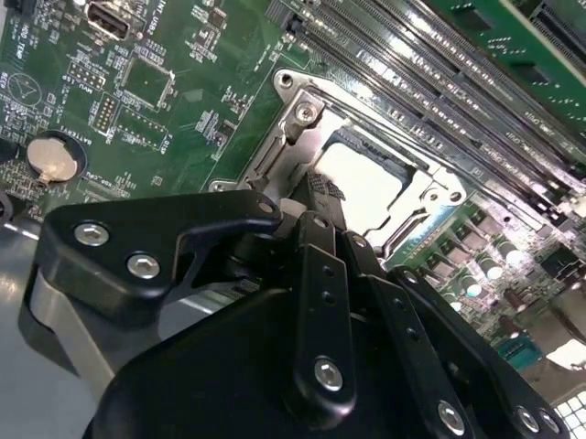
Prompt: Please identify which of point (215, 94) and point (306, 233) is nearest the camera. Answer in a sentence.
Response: Of point (215, 94) and point (306, 233), nearest the camera position is point (306, 233).

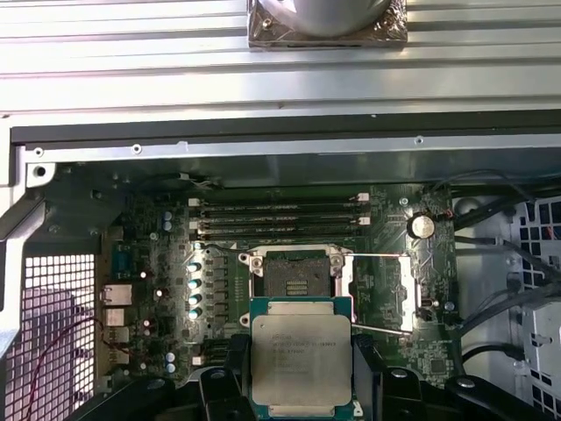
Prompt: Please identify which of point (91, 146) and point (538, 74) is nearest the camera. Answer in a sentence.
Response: Of point (91, 146) and point (538, 74), nearest the camera position is point (91, 146).

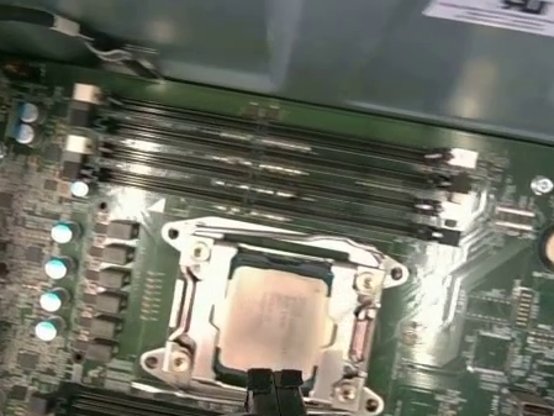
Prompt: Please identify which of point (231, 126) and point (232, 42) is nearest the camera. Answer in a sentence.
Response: Of point (231, 126) and point (232, 42), nearest the camera position is point (232, 42).

